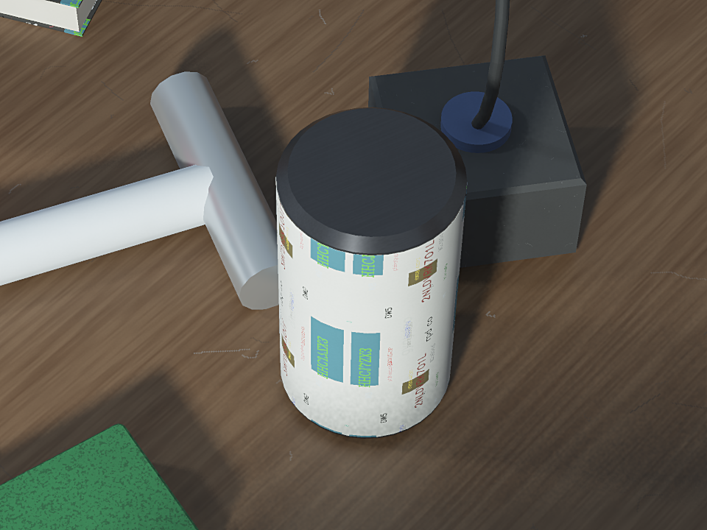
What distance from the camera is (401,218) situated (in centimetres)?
69.5

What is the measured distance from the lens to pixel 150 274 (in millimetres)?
833

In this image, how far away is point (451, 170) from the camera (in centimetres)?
70.9

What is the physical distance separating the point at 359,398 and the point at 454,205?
3.78 inches

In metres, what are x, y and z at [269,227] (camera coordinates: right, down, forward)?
(-0.033, -0.015, 0.817)

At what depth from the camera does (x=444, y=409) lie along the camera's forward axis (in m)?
0.795

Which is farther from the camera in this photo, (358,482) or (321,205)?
(358,482)

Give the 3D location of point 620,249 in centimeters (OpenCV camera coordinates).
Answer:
(10.9, -0.6, 84.4)

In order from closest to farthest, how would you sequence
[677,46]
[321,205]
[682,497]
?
[321,205]
[682,497]
[677,46]

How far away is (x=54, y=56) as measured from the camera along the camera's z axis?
35.66 inches

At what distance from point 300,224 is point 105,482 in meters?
0.126

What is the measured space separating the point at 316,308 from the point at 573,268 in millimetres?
153

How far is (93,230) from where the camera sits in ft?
2.686

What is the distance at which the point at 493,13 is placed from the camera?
0.926 meters

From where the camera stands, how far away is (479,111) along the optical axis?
2.600ft

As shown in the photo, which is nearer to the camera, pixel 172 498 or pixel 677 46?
pixel 172 498

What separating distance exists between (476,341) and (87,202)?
6.47 inches
